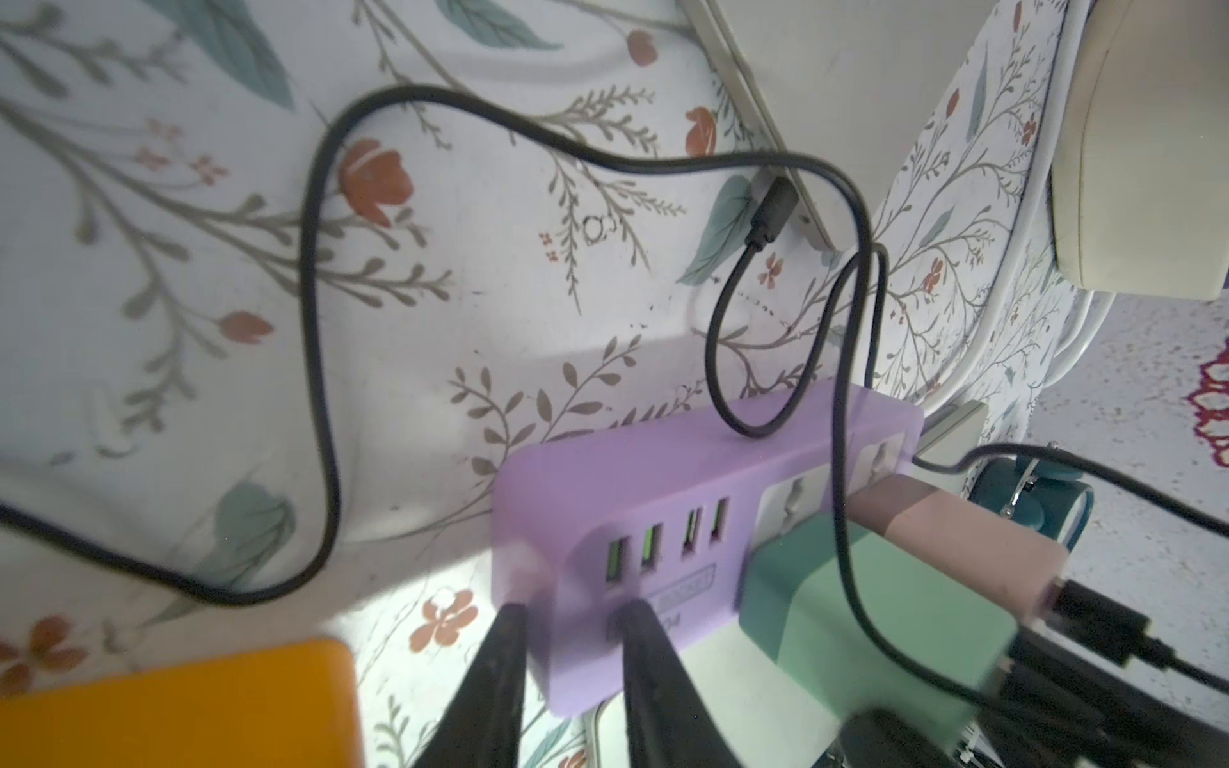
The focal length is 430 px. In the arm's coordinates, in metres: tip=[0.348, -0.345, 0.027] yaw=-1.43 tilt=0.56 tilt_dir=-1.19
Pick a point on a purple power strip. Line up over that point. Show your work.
Purple power strip: at (586, 491)
Spot straight below the gripper: (586, 623)
Error right in the image ≈ 0.002 m
Error up in the image ≈ 0.029 m
Image right, in the arm's axes = (cos(yaw), sin(yaw)) = (cos(-1.43), sin(-1.43)) = (0.140, -0.990)
Image up, in the arm's axes = (-sin(yaw), cos(yaw)) = (0.990, 0.140)
Move = error right * image right + error up * image up = 0.002 * (0.140, -0.990) + 0.029 * (0.990, 0.140) = (0.029, 0.002) m
Target = tip + move = (0.348, -0.345) + (0.029, 0.002) = (0.377, -0.343) m
Distance to move = sqrt(0.029^2 + 0.002^2) = 0.029 m
Lined up before the move (within 0.02 m)? 0.029 >= 0.02, so no
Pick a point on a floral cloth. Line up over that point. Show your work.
Floral cloth: at (522, 276)
Spot straight below the gripper: (586, 623)
Error right in the image ≈ -0.001 m
Error up in the image ≈ 0.069 m
Image right, in the arm's axes = (cos(yaw), sin(yaw)) = (cos(-1.43), sin(-1.43)) = (0.140, -0.990)
Image up, in the arm's axes = (-sin(yaw), cos(yaw)) = (0.990, 0.140)
Move = error right * image right + error up * image up = -0.001 * (0.140, -0.990) + 0.069 * (0.990, 0.140) = (0.068, 0.011) m
Target = tip + move = (0.348, -0.345) + (0.068, 0.011) = (0.416, -0.334) m
Distance to move = sqrt(0.068^2 + 0.011^2) = 0.069 m
Lined up before the move (within 0.02 m)? 0.069 >= 0.02, so no
